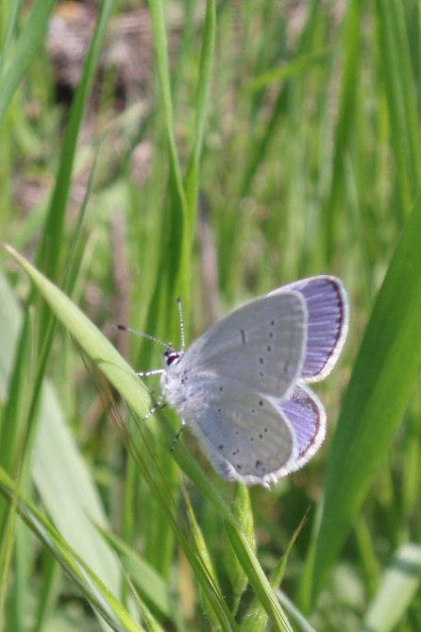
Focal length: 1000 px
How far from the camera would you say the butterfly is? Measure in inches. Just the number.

3.4

